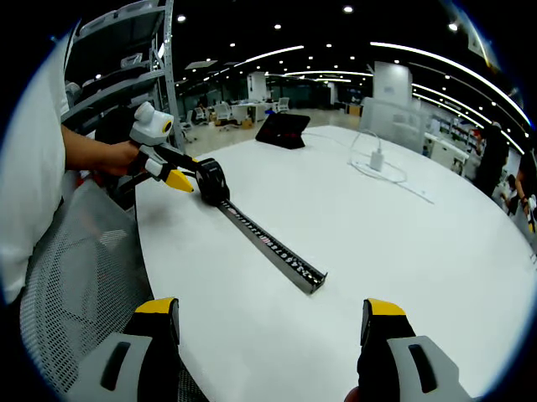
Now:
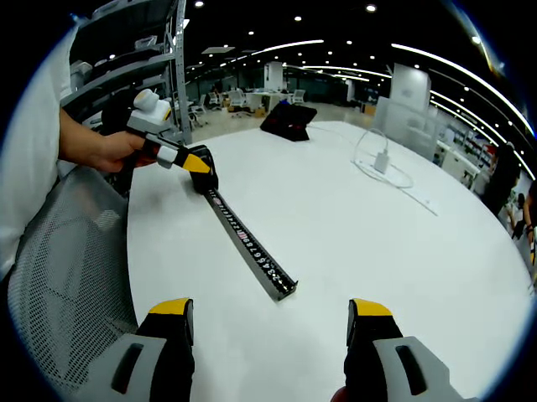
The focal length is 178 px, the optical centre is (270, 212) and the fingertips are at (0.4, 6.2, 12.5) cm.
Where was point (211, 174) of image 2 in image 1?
[221, 186]
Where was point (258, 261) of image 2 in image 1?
[286, 261]
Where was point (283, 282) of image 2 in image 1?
[313, 276]
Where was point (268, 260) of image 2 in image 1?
[295, 259]
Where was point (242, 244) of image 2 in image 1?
[267, 247]
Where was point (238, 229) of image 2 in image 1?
[260, 235]
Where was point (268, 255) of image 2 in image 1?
[294, 254]
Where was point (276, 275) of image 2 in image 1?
[305, 271]
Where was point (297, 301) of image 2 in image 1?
[327, 292]
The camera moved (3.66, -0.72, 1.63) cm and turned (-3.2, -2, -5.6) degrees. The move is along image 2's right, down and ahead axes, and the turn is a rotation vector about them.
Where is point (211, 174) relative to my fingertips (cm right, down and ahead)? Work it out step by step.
In image 1: (221, 186)
Lens distortion: too large to triangulate
Estimated depth ≈ 32.2 cm
Right of the camera ≈ -11.4 cm
Down from the camera ≈ -7.3 cm
Offset = (right, down, depth) − fingertips = (-11.4, -7.3, 32.2) − (0.4, 6.2, 12.5) = (-11.8, -13.5, 19.7) cm
Between the fingers? no
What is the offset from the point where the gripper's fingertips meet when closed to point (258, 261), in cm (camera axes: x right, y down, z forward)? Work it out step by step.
In image 1: (286, 261)
Lens distortion: small
With the camera's turn undone = (286, 261) rotated by (3.2, 2, 5.6) degrees = (288, 252)
Shift in x = 288 − 258 = 30 px
Pixels from centre = 288 − 270 = 18 px
Depth = (focal length × move right − pixels from centre × move ahead) / shift = (178 × 3.66 − 18 × 1.63) / 30 = (651.48 − 29.34) / 30 = 622.14 / 30 = 20.7 cm
Right of the camera ≈ -1.5 cm
Down from the camera ≈ 5.9 cm
Offset = (right, down, depth) − fingertips = (-1.5, 5.9, 20.7) − (0.4, 6.2, 12.5) = (-1.9, -0.3, 8.2) cm
Between the fingers? no
